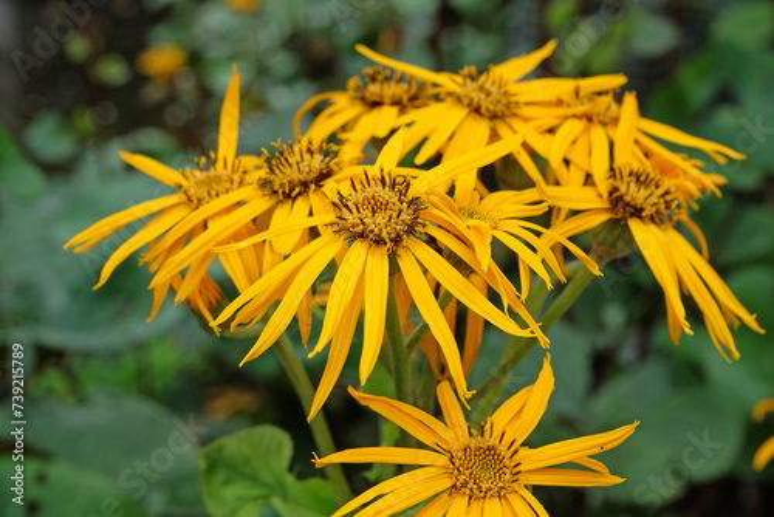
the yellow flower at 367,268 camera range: 24 centimeters
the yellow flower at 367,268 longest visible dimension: 8 centimeters
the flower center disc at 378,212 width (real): 2 centimeters
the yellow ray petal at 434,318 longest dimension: 4 centimeters
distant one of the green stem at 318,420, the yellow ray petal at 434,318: The green stem
